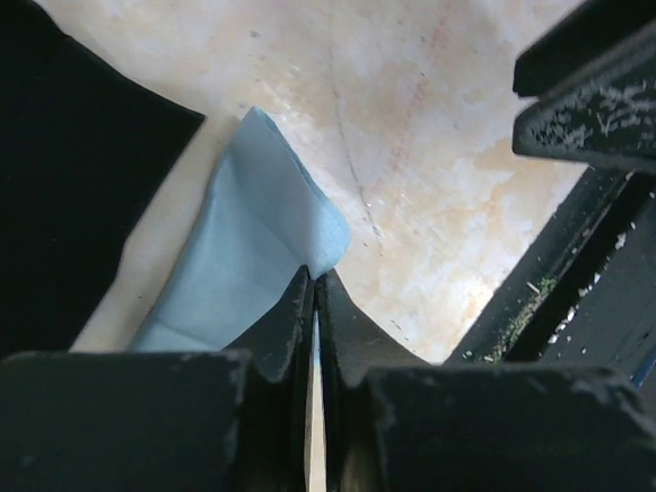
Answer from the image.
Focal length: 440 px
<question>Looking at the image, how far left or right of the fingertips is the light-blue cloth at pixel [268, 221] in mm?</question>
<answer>left by 18 millimeters</answer>
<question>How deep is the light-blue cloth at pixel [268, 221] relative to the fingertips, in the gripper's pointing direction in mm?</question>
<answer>21 millimeters</answer>
